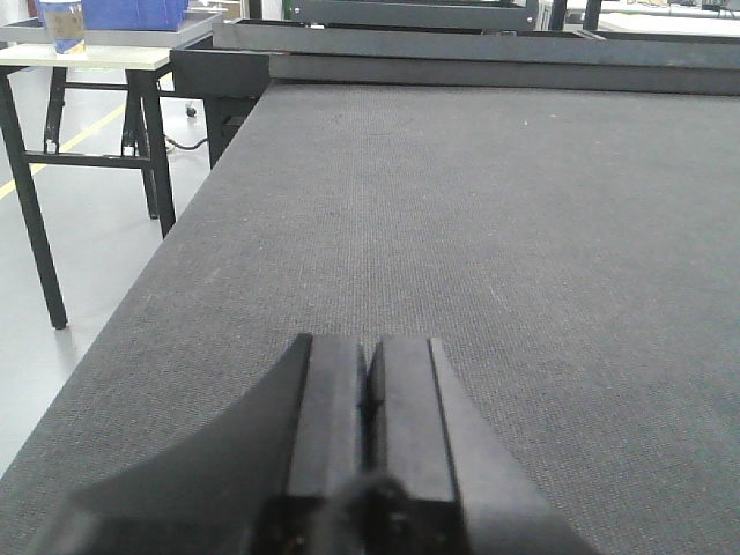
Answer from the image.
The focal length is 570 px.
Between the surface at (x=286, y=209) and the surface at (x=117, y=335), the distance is 20.6 cm.
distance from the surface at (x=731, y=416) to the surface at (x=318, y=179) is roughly 40.7 cm
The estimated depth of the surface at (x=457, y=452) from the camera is 8.0 cm.
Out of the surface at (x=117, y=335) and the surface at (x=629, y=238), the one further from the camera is the surface at (x=629, y=238).
